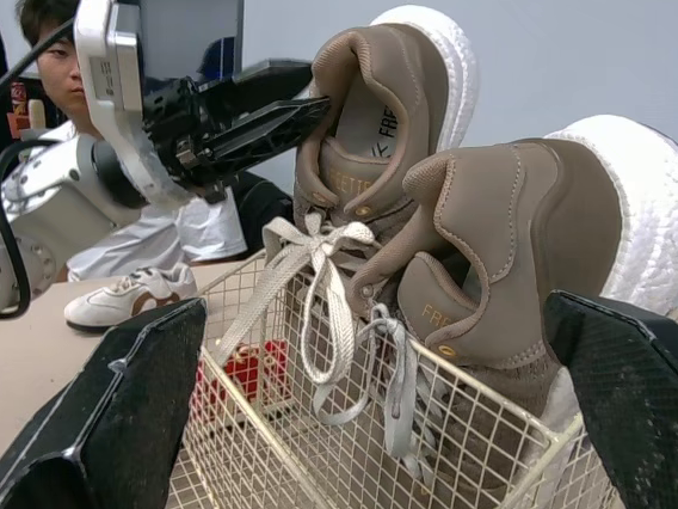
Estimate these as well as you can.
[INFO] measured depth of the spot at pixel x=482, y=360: 0.191 metres
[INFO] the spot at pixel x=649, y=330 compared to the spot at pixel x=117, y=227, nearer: the spot at pixel x=649, y=330
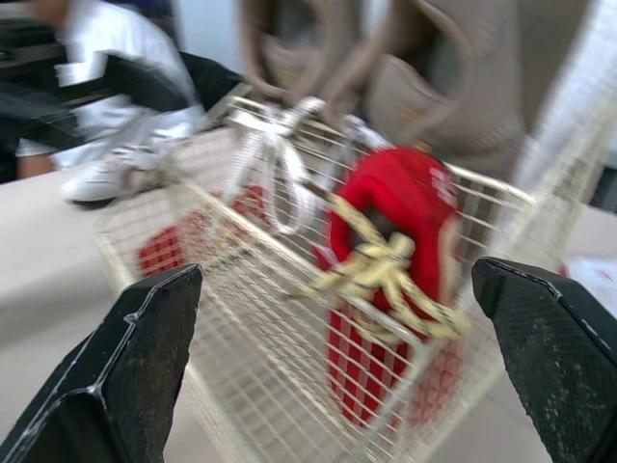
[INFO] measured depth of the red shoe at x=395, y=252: 0.142 metres
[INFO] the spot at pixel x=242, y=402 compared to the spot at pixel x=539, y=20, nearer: the spot at pixel x=539, y=20
